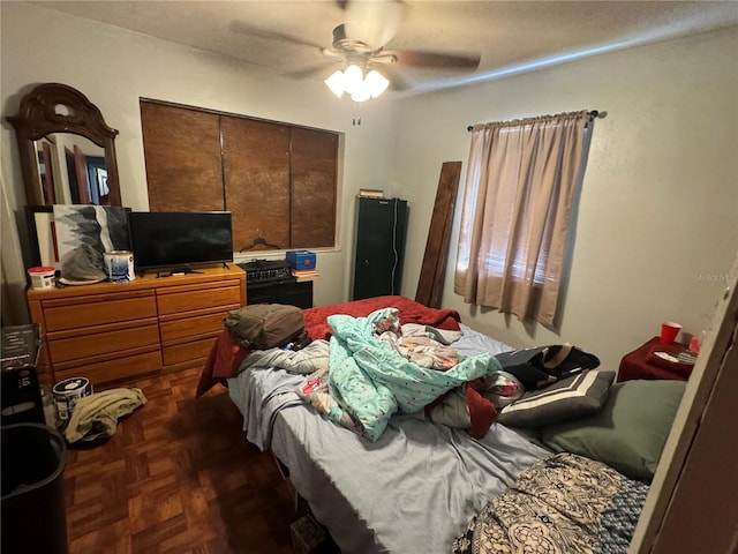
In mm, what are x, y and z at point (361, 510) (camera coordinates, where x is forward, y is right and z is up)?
(1033, -23, -714)

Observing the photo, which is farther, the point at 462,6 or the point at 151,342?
the point at 151,342

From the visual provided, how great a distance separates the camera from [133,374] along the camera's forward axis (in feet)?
7.91

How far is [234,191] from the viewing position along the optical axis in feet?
10.2

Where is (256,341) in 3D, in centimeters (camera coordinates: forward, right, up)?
(178, -59, -34)

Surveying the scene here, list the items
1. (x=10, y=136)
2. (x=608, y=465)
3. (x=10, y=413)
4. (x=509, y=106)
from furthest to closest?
1. (x=509, y=106)
2. (x=10, y=136)
3. (x=10, y=413)
4. (x=608, y=465)

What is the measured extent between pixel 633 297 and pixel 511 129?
1532 millimetres

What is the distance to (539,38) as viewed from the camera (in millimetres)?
2062

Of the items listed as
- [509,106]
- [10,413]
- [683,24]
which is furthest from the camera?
[509,106]

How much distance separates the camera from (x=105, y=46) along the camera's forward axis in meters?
2.31

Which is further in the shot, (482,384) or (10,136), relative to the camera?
(10,136)

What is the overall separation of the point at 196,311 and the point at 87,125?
1462mm

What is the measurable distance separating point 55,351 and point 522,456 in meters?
2.69

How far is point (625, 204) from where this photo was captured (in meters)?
2.23

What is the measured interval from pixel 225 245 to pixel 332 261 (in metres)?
1.28

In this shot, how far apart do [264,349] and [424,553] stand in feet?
3.87

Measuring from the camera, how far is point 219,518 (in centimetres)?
149

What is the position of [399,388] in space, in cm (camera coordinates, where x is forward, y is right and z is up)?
(141, 13, -46)

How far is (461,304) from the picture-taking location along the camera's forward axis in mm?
3332

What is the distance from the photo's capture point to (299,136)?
3340 millimetres

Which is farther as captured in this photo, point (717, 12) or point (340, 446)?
point (717, 12)

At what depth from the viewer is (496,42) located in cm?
213

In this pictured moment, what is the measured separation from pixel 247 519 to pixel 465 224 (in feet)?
8.85
